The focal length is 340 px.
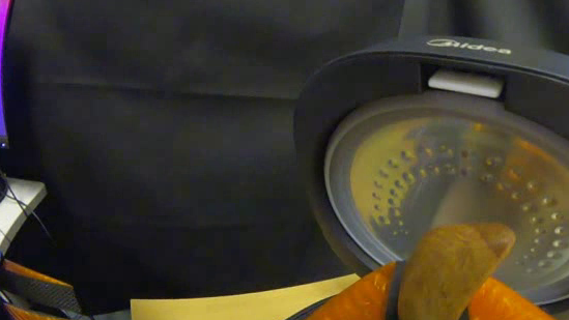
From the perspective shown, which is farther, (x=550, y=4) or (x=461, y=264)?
(x=550, y=4)

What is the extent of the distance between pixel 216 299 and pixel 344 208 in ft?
1.163

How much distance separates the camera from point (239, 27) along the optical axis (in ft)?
2.795

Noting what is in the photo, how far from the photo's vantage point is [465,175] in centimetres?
16.2

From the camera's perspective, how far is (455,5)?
74.7 cm

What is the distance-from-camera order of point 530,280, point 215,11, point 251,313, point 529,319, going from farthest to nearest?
point 215,11
point 251,313
point 530,280
point 529,319

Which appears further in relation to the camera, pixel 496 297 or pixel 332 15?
pixel 332 15

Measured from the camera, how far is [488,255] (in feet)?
0.277

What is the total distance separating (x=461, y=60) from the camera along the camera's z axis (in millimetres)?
111

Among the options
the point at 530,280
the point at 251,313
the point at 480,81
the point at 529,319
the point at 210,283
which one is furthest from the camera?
the point at 210,283

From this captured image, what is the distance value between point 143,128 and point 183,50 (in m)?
0.261

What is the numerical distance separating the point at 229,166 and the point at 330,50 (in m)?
0.503

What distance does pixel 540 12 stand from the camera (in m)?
0.532

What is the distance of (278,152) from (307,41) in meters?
0.394

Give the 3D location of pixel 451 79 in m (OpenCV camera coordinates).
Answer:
(0.070, -0.039, 0.124)

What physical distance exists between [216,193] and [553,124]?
101.0 centimetres

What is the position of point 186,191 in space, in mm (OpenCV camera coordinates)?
(-313, 112, 999)

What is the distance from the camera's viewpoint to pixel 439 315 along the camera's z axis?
3.32 inches

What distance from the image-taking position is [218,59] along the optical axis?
873 mm

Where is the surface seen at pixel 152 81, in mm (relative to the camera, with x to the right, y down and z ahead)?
(-376, -212, 833)

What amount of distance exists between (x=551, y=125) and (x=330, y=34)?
93.7 centimetres

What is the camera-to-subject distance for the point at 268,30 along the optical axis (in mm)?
882

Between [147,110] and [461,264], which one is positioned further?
[147,110]
